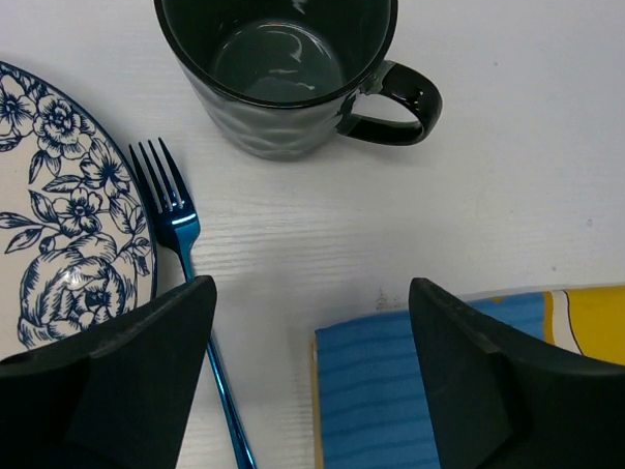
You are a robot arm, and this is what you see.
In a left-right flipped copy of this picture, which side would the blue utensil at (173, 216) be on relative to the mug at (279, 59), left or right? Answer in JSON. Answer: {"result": "right"}
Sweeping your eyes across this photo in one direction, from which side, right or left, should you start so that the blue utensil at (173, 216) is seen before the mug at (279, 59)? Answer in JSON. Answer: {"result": "left"}
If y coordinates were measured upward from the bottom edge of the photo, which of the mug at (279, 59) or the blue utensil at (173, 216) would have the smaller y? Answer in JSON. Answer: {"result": "the blue utensil"}
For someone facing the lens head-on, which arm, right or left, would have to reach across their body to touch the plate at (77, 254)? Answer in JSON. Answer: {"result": "left"}
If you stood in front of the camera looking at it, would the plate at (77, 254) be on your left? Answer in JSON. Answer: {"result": "no"}
